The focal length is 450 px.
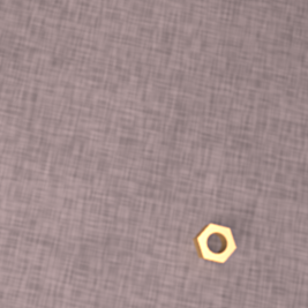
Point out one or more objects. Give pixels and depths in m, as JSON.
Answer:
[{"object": "nut", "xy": [224, 239], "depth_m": 0.351}]

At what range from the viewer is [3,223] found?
32.6 cm

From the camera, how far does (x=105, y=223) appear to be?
1.123ft

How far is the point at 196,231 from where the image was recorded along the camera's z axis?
1.169 feet

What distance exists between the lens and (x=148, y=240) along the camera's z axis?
346 millimetres

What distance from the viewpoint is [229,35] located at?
1.317 feet

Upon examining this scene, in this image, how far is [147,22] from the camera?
0.388 metres

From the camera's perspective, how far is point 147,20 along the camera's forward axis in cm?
38.9

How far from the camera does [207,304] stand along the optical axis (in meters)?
0.345
